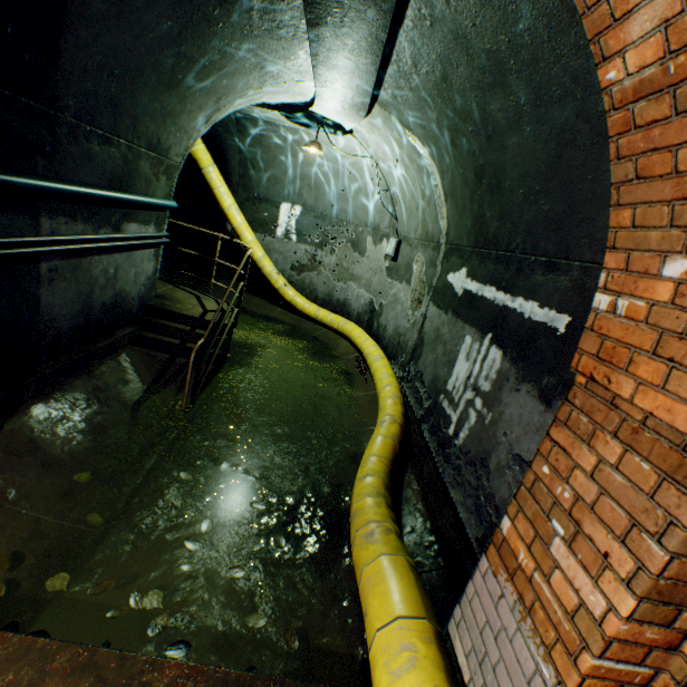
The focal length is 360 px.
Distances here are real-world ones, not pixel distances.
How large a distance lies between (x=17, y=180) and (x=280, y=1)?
9.30 feet

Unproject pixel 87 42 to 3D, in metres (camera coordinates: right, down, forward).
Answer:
(-2.07, -2.44, 2.89)

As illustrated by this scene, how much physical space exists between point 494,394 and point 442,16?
127 inches

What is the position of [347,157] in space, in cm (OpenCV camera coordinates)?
(9, -419, 807)

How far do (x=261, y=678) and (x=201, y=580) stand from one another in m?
1.36

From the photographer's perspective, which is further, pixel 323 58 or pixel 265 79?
pixel 265 79

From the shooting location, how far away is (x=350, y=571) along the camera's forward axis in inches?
127

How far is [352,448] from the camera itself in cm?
505

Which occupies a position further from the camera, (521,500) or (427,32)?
(427,32)

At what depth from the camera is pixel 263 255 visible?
9.69m

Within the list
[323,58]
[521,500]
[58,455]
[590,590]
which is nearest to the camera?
[590,590]

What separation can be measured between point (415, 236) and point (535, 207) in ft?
14.0

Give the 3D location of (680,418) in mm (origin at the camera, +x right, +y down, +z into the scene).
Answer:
(1038, 232, 1103)

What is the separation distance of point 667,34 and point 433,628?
2.64m

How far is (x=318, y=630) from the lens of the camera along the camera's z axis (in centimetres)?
270

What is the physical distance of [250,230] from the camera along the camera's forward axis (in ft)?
30.9

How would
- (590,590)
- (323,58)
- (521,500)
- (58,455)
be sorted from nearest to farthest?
(590,590), (521,500), (58,455), (323,58)

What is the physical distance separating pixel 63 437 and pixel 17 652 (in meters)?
2.40

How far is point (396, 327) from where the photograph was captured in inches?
301

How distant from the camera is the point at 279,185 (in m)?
9.67

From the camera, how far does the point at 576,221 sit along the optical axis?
2.64m

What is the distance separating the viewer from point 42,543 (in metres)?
2.71

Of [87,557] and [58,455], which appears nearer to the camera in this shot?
[87,557]
